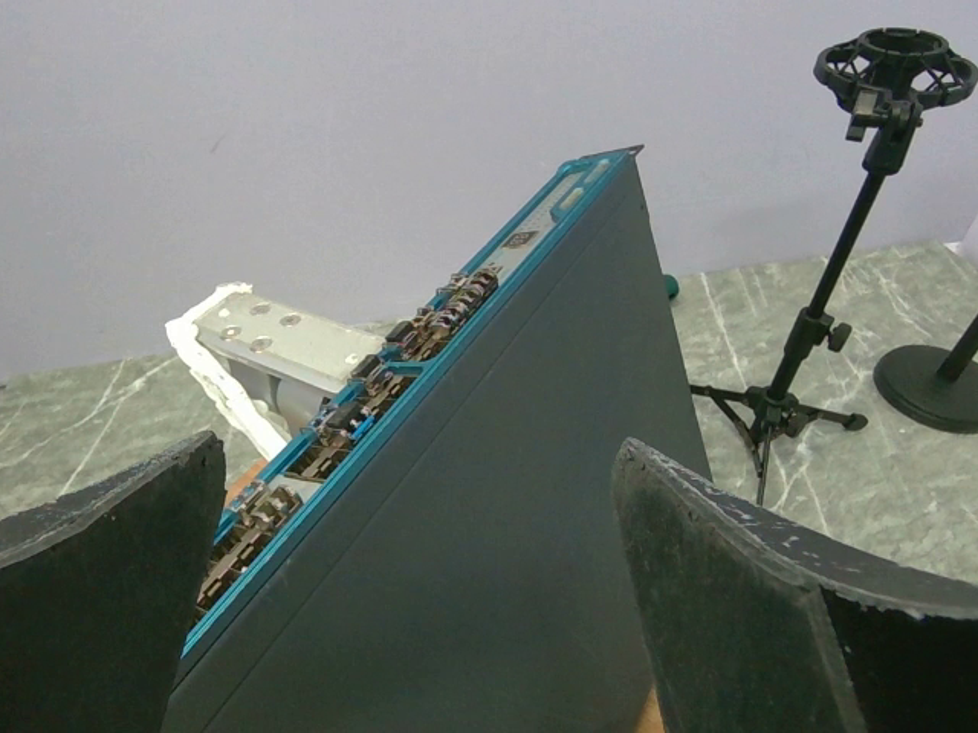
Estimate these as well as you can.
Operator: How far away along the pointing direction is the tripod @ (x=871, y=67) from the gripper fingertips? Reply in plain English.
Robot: About 0.34m, forward only.
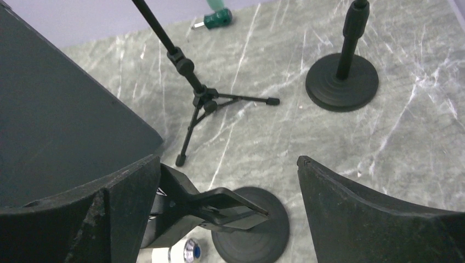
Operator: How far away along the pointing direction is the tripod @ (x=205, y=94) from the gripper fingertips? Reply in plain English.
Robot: About 0.20m, forward only.
